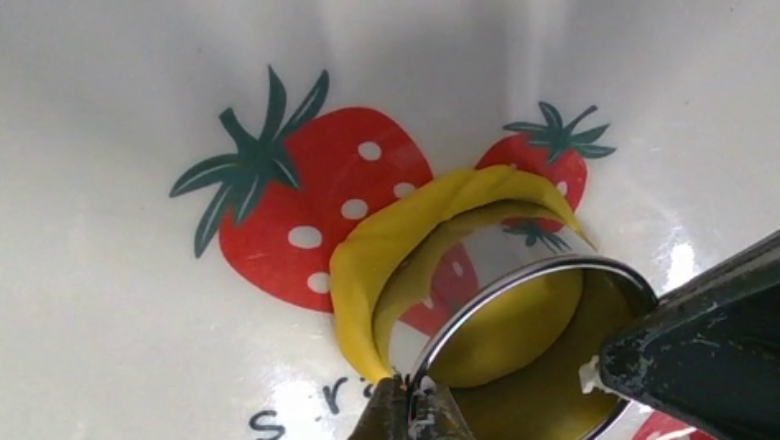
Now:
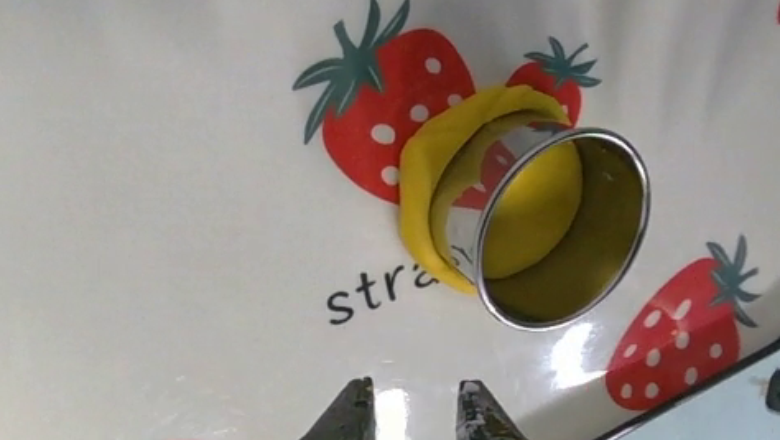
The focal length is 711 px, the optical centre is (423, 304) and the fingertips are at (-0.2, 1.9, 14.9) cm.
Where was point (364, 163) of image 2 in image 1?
[282, 272]
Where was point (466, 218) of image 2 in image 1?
[413, 342]
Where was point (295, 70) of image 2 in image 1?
[171, 173]
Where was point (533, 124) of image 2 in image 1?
[510, 221]
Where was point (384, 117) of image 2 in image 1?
[304, 218]
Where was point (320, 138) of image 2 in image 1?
[217, 250]
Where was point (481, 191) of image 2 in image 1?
[432, 311]
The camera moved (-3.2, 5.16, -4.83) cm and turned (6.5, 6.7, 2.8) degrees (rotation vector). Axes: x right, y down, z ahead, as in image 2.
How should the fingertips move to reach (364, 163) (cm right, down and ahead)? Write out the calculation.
Match in image 1: (282, 272)
Lens distortion: small
With the camera's turn undone = (282, 272) rotated by (-6.5, -6.7, -2.8) degrees = (193, 362)
Parallax in y = 362 - 163 = 199 px
Pixels from centre = 362 - 304 = 58 px
Depth = (focal length * move down - pixels from centre * move ahead) / parallax = (711 * 5.16 - 58 * (-4.83)) / 199 = (3668.76 - (-280.14)) / 199 = 3948.9 / 199 = 19.8 cm
Right of the camera = (x - centre x) * depth / focal length = (364 - 423) * 19.8 / 711 = -1.6 cm
Down from the camera = (y - centre y) * depth / focal length = (163 - 304) * 19.8 / 711 = -3.9 cm
Offset = (right, down, depth) - fingertips = (-1.6, -3.9, 19.8) - (-0.2, 1.9, 14.9) = (-1.4, -5.8, 4.9) cm
Between the fingers? no
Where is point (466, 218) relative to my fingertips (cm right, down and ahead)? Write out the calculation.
Match in image 1: (413, 342)
Lens distortion: small
With the camera's turn undone = (413, 342) rotated by (-6.5, -6.7, -2.8) degrees = (333, 427)
Parallax in y = 427 - 218 = 209 px
Pixels from centre = 427 - 304 = 123 px
Depth = (focal length * move down - pixels from centre * move ahead) / parallax = (711 * 5.16 - 123 * (-4.83)) / 209 = (3668.76 - (-594.09)) / 209 = 4262.85 / 209 = 20.4 cm
Right of the camera = (x - centre x) * depth / focal length = (466 - 423) * 20.4 / 711 = 1.2 cm
Down from the camera = (y - centre y) * depth / focal length = (218 - 304) * 20.4 / 711 = -2.5 cm
Offset = (right, down, depth) - fingertips = (1.2, -2.5, 20.4) - (-0.2, 1.9, 14.9) = (1.4, -4.4, 5.5) cm
Between the fingers? no
